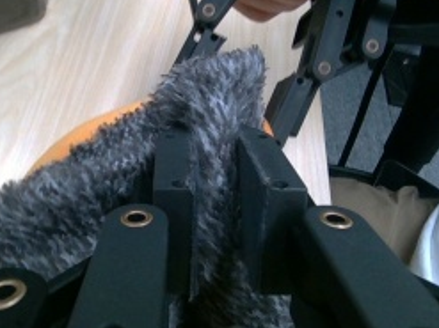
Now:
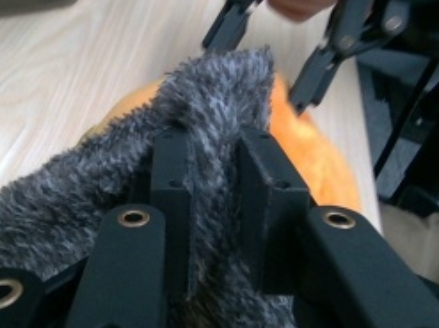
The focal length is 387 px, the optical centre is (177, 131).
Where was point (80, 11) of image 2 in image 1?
[47, 26]
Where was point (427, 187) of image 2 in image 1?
[404, 159]
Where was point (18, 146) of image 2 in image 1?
out of view
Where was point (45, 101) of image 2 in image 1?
[16, 120]
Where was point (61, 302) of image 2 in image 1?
on the gripper
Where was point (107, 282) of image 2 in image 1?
on the gripper
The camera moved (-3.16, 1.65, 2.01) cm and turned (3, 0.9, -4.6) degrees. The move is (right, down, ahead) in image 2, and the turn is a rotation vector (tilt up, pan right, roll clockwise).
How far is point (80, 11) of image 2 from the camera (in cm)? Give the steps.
Match in image 1: (47, 26)
Lens distortion: small
Without the rotation = (47, 26) rotated by (-3, -0.9, 4.6) degrees = (50, 37)
Shift in x = 50 − 80 = -30 px
Pixels from centre = 50 − 177 = -127 px
Depth = (focal length × move right − pixels from centre × move ahead) / shift = (387 × (-3.16) − (-127) × 2.01) / (-30) = (-1222.92 − (-255.27)) / (-30) = -967.65 / (-30) = 32.3 cm
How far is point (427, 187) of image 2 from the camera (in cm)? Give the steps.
Match in image 1: (404, 159)
Lens distortion: small
Without the rotation = (404, 159) rotated by (-3, -0.9, 4.6) degrees = (394, 197)
Shift in x = 394 − 427 = -33 px
Pixels from centre = 394 − 177 = 217 px
Depth = (focal length × move right − pixels from centre × move ahead) / shift = (387 × (-3.16) − 217 × 2.01) / (-33) = (-1222.92 − 436.17) / (-33) = -1659.09 / (-33) = 50.3 cm
